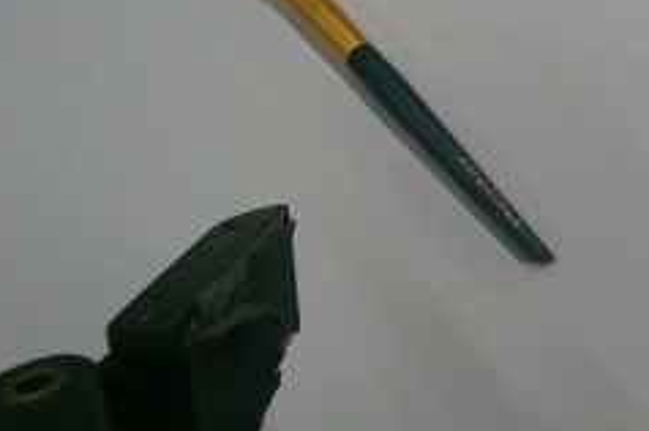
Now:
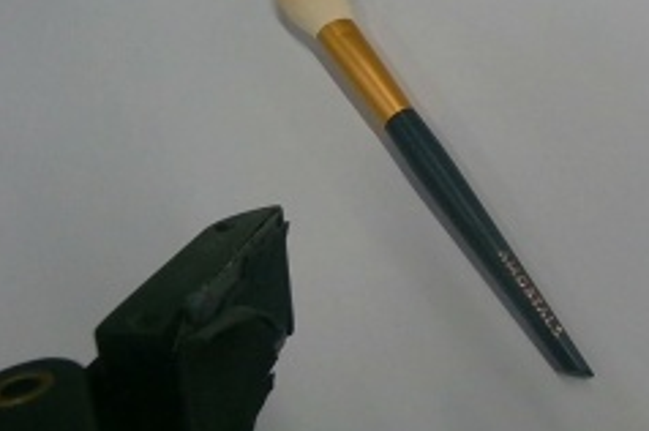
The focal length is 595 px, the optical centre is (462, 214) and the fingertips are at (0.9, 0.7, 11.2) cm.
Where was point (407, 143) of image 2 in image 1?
[368, 74]
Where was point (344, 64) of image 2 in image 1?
[303, 10]
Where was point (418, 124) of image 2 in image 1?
[378, 58]
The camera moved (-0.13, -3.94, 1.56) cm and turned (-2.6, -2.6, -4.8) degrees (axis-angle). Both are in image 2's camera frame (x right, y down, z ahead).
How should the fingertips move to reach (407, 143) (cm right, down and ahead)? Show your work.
Match in image 1: (368, 74)
Lens distortion: small
Corrected for the turn = (368, 74) rotated by (2.6, 2.6, 4.8) degrees = (408, 40)
Disparity in y = 40 - 143 = -103 px
Pixels from centre = 40 - 214 = -174 px
Depth = (focal length * move down - pixels from centre * move ahead) / disparity = (595 * (-3.94) - (-174) * 1.56) / (-103) = (-2344.3 - (-271.44)) / (-103) = -2072.86 / (-103) = 20.1 cm
Right of the camera = (x - centre x) * depth / focal length = (407 - 462) * 20.1 / 595 = -1.9 cm
Down from the camera = (y - centre y) * depth / focal length = (143 - 214) * 20.1 / 595 = -2.4 cm
From the fingertips = (right, down, depth) - fingertips = (-1.9, -2.4, 20.1) - (0.9, 0.7, 11.2) = (-2.8, -3.1, 8.9) cm
Between the fingers? no
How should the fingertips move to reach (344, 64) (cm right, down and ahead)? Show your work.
Match in image 1: (303, 10)
Lens distortion: small
Corrected for the turn = (303, 10) rotated by (2.6, 2.6, 4.8) degrees = (348, -30)
Disparity in y = -30 - 64 = -94 px
Pixels from centre = -30 - 214 = -244 px
Depth = (focal length * move down - pixels from centre * move ahead) / disparity = (595 * (-3.94) - (-244) * 1.56) / (-94) = (-2344.3 - (-380.64)) / (-94) = -1963.66 / (-94) = 20.9 cm
Right of the camera = (x - centre x) * depth / focal length = (344 - 462) * 20.9 / 595 = -4.1 cm
Down from the camera = (y - centre y) * depth / focal length = (64 - 214) * 20.9 / 595 = -5.3 cm
From the fingertips = (right, down, depth) - fingertips = (-4.1, -5.3, 20.9) - (0.9, 0.7, 11.2) = (-5.0, -6.0, 9.7) cm
Between the fingers? no
